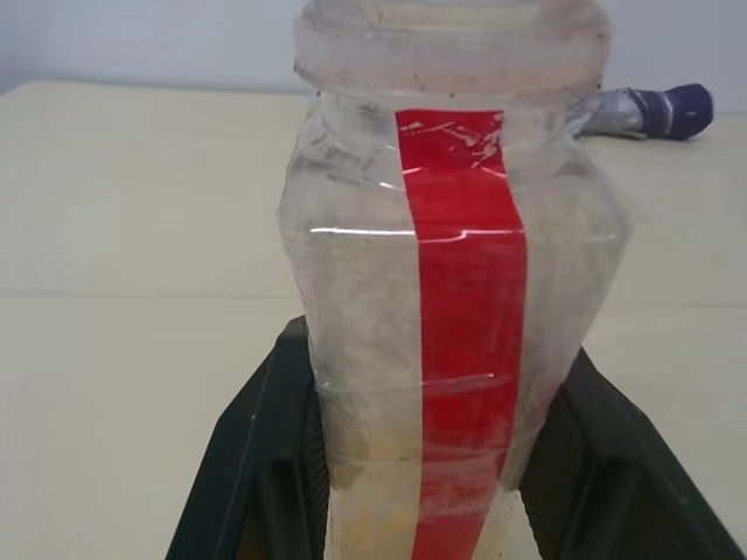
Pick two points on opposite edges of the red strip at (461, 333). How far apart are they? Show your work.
Actual size ≈ 1.2 cm
Opposite edges: (422, 335), (522, 332)
Apparent size = √((522 − 422)² + (335 − 332)²) = 100 px
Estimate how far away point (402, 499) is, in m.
0.070
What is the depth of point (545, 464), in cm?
6.6
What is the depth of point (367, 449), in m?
0.066
